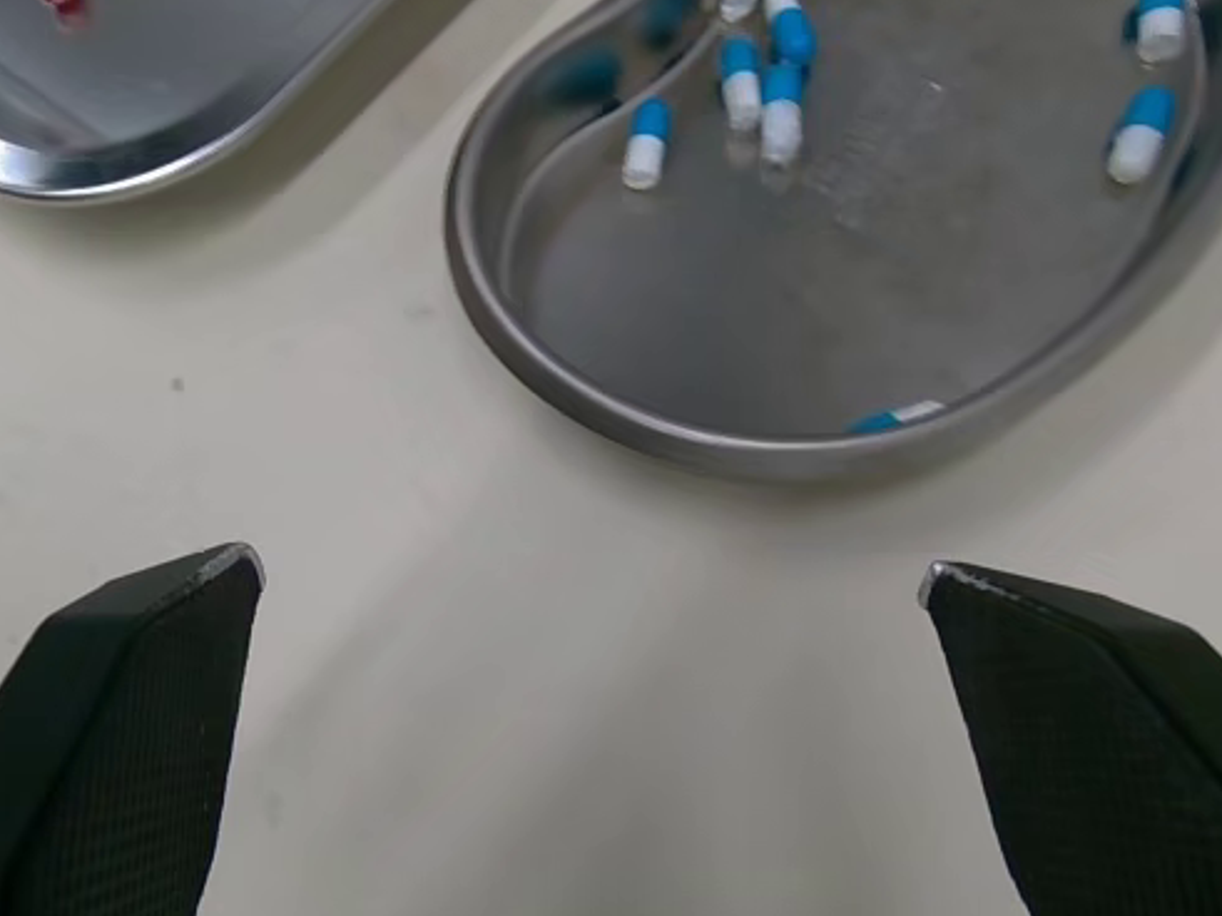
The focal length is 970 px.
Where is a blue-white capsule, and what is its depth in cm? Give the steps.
Pixel: (1151, 115)
Endpoints: (1125, 182), (1158, 88)
Apparent size = √((1158 − 1125)² + (182 − 88)²) = 100 px
Real size ≈ 1.9 cm
Distance = focal length × real size / apparent size = 970 × 1.9 / 100 = 18.4 cm
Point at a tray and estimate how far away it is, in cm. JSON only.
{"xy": [946, 252], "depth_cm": 18.6}
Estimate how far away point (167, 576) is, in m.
0.087
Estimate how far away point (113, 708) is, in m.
0.066
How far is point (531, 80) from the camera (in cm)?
18.2
